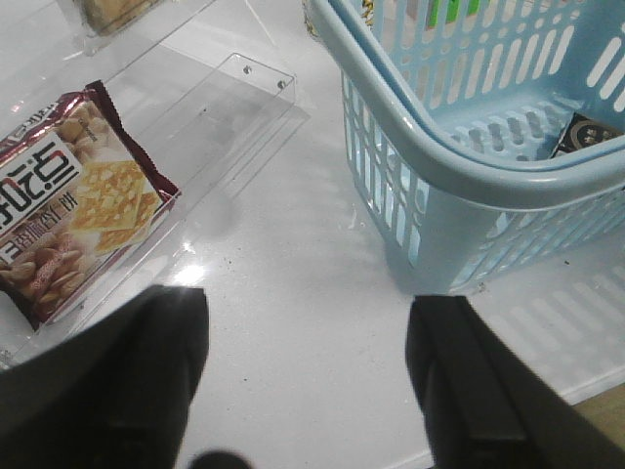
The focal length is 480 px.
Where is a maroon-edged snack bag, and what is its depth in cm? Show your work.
Position in the image: (83, 192)
Edge pixels: (10, 134), (111, 263)
Size in the image = √((111 - 10)² + (263 - 134)²) = 164 px
Real size ≈ 11.6 cm
Depth = focal length · real size / size in the image = 480 · 11.6 / 164 = 34.0 cm
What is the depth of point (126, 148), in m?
0.365
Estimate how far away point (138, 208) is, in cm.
38.6
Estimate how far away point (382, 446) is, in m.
0.320
